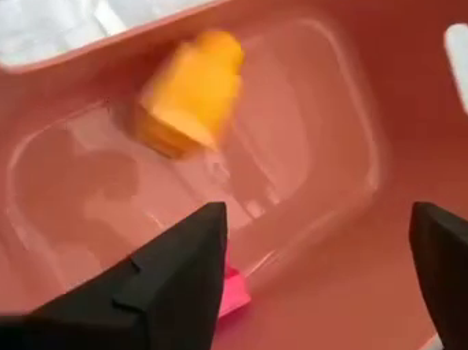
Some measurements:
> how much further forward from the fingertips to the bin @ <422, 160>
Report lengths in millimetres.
Around 203 mm to go.
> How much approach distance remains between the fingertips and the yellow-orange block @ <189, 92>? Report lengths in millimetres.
About 135 mm.
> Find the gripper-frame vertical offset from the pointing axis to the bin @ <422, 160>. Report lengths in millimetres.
Move 66 mm down.
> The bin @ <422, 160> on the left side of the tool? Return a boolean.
False
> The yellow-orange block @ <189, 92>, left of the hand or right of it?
Easy: left.
